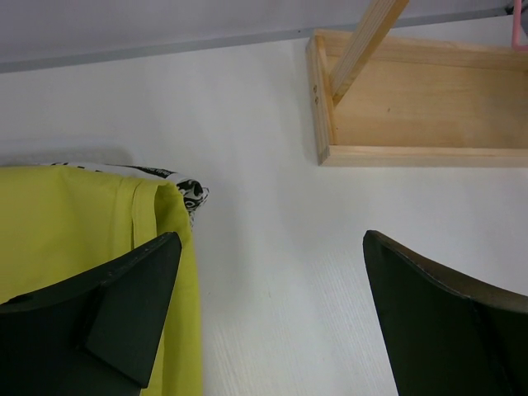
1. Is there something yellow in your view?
Yes, a yellow cloth.
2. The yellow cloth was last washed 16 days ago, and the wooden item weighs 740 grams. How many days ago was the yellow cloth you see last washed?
16 days ago
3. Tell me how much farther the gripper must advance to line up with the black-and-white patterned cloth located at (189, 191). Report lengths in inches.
Approx. 4.5 in.
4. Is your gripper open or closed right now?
My gripper is open.
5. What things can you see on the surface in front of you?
Yellow cloth, black-and-white cloth, wooden tray or frame
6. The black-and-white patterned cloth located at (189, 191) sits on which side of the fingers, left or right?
It's left for the black-and-white patterned cloth located at (189, 191).
